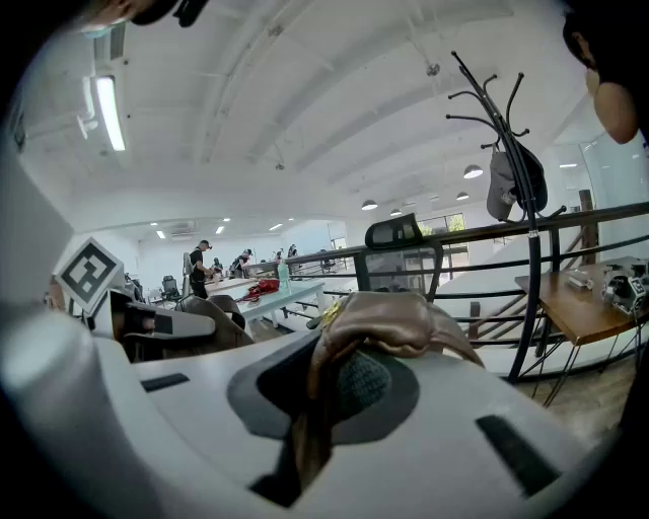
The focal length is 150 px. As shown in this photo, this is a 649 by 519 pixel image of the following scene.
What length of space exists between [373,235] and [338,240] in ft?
18.288

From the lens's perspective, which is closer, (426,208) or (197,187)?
(197,187)

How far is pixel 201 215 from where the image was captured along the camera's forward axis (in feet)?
9.150

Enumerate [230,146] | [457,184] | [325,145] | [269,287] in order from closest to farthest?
[269,287] → [230,146] → [325,145] → [457,184]

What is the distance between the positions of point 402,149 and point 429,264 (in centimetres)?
422.3

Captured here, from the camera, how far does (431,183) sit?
14.106ft

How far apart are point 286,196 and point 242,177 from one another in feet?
4.356

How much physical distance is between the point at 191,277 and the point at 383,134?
5119mm

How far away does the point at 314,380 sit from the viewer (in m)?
0.078

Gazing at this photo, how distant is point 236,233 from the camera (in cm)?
565.3

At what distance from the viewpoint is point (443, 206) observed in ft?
16.234

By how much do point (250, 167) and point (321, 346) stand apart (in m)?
4.433

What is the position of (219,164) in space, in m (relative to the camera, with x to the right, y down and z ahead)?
(-2.502, -2.126, 2.849)

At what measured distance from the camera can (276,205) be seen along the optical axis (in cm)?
410.9

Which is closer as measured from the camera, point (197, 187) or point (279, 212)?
point (197, 187)

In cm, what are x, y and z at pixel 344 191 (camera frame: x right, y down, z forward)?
(67.7, -233.4, 530.1)

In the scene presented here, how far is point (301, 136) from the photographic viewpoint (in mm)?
2902

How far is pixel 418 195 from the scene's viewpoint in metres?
4.845

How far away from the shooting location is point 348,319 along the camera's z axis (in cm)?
8.8

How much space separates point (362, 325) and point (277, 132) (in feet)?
12.117

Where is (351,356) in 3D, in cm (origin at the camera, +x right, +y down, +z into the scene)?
(1.5, 6.0, 7.9)

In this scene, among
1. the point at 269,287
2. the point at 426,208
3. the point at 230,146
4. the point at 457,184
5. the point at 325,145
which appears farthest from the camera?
the point at 426,208
